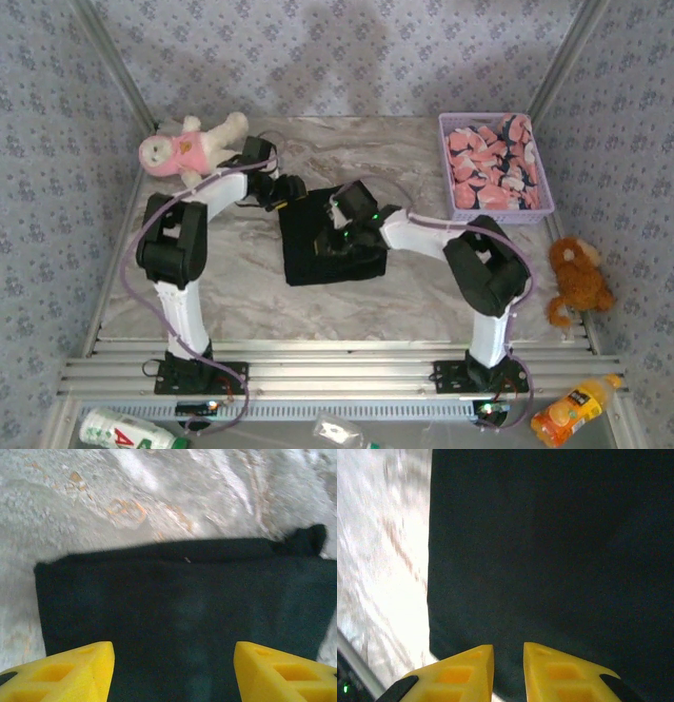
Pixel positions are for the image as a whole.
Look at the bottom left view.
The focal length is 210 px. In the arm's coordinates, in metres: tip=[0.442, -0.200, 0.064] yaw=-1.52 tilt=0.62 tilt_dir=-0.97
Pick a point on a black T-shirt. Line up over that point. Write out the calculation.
Black T-shirt: pixel (184, 591)
Going straight down, the gripper lands at: (140, 625)
Error right in the image ≈ 0.030 m
Error up in the image ≈ 0.019 m
Image right, in the arm's axes = (cos(yaw), sin(yaw)) = (cos(-1.52), sin(-1.52)) = (0.051, -0.999)
Image up, in the arm's axes = (-sin(yaw), cos(yaw)) = (0.999, 0.051)
Move = error right * image right + error up * image up = 0.030 * (0.051, -0.999) + 0.019 * (0.999, 0.051) = (0.021, -0.029) m
Target = tip + move = (0.442, -0.200) + (0.021, -0.029) = (0.463, -0.229) m
Length of the move = sqrt(0.021^2 + (-0.029)^2) = 0.036 m
Lined up before the move (within 0.02 m)? 0.036 >= 0.02, so no
